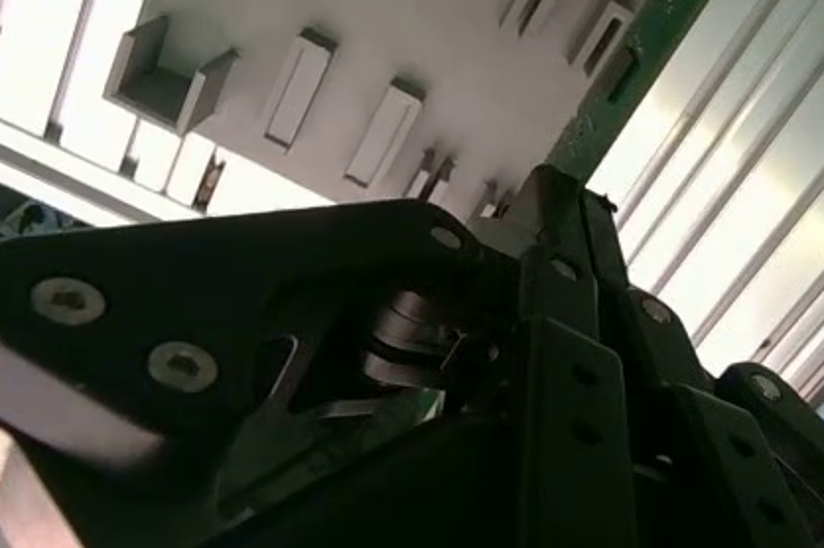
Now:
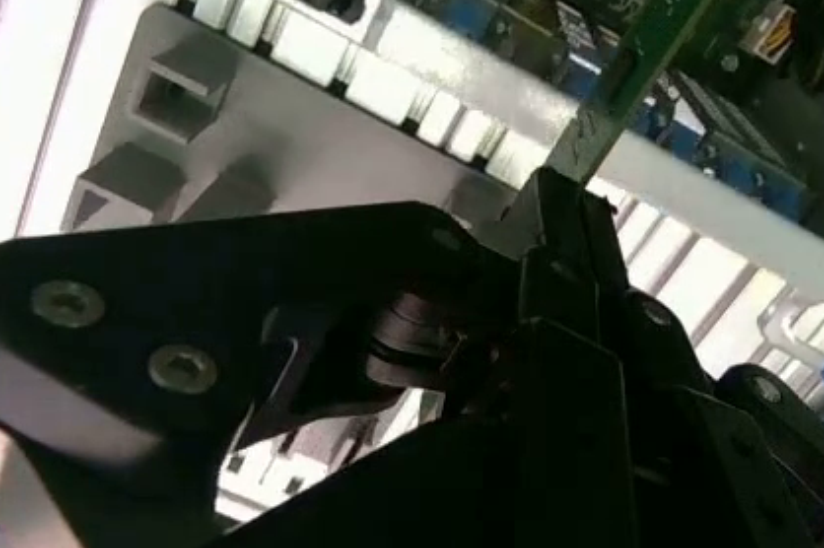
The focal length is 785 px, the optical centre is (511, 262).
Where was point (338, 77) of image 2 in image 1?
out of view
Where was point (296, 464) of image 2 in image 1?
hidden
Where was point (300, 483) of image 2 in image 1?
hidden
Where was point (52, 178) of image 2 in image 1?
out of view
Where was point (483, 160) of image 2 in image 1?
out of view
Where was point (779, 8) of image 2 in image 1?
out of view
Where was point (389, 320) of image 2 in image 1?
on the gripper
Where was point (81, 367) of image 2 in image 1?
on the gripper
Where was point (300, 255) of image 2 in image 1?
on the gripper
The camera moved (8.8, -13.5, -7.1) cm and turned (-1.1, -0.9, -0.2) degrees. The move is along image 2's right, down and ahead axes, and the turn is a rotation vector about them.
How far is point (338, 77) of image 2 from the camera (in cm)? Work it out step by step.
In image 1: out of view, so can't triangulate
Depth by eye ≈ 38.4 cm
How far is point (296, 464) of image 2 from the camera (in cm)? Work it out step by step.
In image 1: hidden, so can't triangulate
Depth by eye ≈ 50.1 cm
